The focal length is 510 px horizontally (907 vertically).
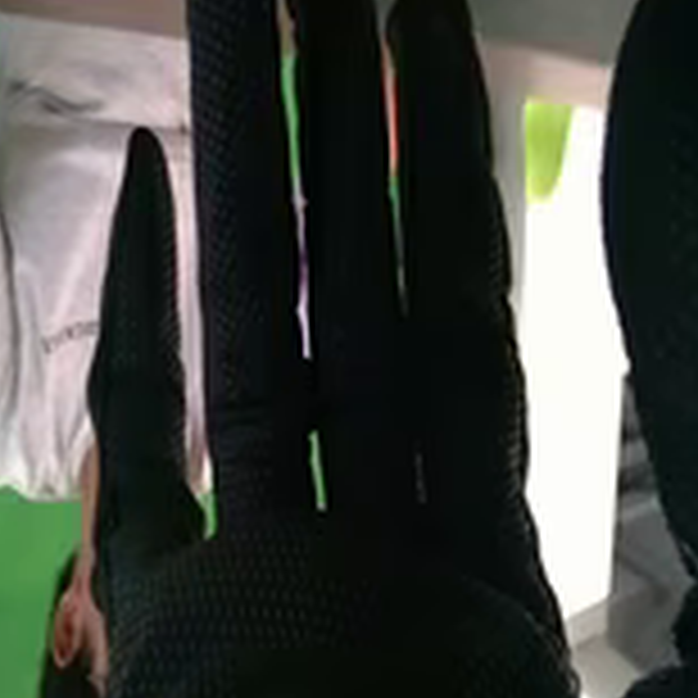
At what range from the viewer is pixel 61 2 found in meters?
0.280

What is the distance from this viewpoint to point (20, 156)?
58.8cm

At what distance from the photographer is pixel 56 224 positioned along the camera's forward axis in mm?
599

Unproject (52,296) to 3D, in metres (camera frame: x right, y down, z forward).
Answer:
(-0.371, -0.036, 0.611)

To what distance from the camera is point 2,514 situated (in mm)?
1131

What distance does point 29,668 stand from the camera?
121.6 cm

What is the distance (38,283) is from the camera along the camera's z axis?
60.3cm

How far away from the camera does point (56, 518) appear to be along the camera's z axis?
1.205m

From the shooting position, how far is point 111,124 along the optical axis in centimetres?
61.6

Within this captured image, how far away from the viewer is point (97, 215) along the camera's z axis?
0.613 metres

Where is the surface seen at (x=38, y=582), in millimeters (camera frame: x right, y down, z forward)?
(-749, 317, 1201)
